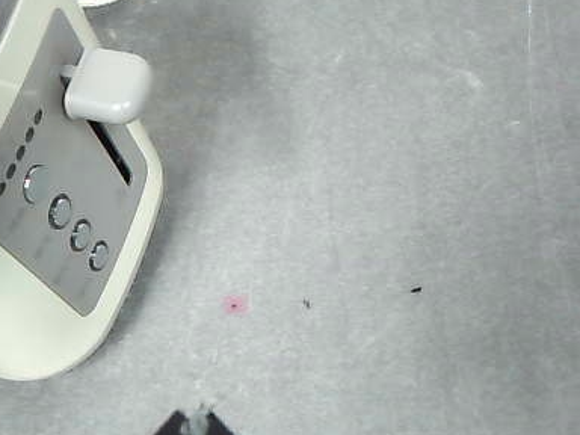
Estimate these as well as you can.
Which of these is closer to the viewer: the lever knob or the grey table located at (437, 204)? That's the lever knob.
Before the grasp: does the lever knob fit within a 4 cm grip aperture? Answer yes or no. yes
